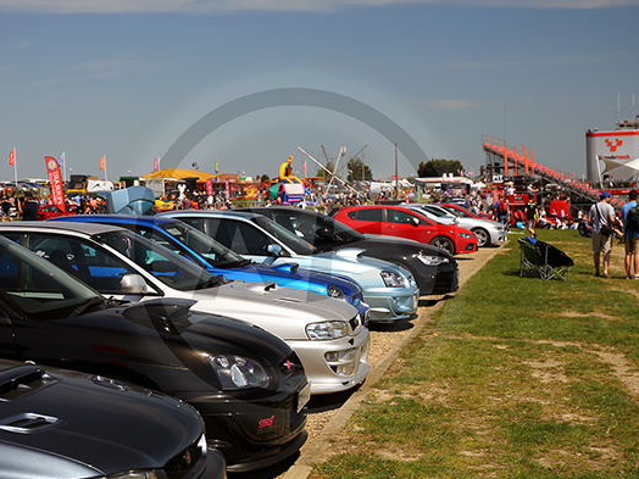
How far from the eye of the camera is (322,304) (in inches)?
254

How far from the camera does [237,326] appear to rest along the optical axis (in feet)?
16.1

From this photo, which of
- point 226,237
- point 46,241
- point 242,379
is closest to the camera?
point 242,379

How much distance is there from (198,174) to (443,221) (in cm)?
3163

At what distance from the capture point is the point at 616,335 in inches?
378

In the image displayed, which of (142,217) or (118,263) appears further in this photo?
(142,217)

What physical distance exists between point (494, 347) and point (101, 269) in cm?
523

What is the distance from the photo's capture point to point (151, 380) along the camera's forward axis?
13.5 ft

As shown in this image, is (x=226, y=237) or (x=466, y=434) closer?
(x=466, y=434)

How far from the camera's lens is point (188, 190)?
4683 cm

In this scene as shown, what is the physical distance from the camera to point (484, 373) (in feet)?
24.4

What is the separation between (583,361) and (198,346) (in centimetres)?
558

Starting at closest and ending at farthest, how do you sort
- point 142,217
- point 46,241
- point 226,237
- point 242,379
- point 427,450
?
1. point 242,379
2. point 427,450
3. point 46,241
4. point 142,217
5. point 226,237

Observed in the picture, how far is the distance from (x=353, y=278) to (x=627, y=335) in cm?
405

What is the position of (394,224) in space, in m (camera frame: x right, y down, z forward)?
(2.14, -0.42, 18.93)

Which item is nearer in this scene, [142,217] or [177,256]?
[177,256]

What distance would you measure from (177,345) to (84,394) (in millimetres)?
1126

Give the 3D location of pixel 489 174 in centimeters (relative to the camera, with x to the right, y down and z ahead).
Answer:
(1514, -576, 5932)

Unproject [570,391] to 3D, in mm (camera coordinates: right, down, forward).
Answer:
(2557, 1558, 6798)

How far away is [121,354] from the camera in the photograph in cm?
413

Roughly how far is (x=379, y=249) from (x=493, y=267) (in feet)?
24.5

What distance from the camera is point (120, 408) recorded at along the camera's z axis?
3079 mm

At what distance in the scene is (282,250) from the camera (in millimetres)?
9220
